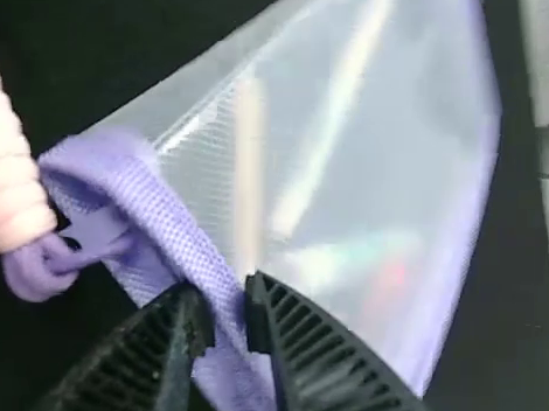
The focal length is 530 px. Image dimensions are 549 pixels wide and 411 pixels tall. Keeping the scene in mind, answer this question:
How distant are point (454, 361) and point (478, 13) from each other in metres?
0.211

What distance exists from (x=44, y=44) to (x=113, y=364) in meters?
0.091

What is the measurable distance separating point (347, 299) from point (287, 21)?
117mm

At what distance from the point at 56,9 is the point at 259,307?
0.098m

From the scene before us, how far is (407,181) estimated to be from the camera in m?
0.268

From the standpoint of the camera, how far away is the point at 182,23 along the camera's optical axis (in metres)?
0.175

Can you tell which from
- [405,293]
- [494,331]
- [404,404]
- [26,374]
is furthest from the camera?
[494,331]

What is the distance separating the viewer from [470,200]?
31.8cm

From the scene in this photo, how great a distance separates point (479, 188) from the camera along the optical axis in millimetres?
329

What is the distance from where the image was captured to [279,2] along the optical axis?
20.7cm

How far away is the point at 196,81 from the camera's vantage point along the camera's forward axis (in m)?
0.176

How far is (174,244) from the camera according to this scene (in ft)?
0.396

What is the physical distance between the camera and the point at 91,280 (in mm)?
148

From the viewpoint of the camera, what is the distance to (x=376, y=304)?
245 mm

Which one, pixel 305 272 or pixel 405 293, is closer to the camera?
pixel 305 272

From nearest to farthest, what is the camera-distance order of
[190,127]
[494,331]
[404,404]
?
[404,404] → [190,127] → [494,331]

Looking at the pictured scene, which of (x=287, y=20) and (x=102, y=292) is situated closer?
(x=102, y=292)

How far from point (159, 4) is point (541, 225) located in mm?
344

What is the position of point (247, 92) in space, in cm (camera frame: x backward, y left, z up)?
(-19.1, 1.0, 4.0)

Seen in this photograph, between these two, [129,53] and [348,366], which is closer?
[348,366]

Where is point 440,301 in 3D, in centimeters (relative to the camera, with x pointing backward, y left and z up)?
(-28.8, -9.0, -5.2)

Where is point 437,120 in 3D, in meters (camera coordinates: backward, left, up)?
(-0.293, -0.089, 0.046)

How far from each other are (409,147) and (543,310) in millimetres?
217
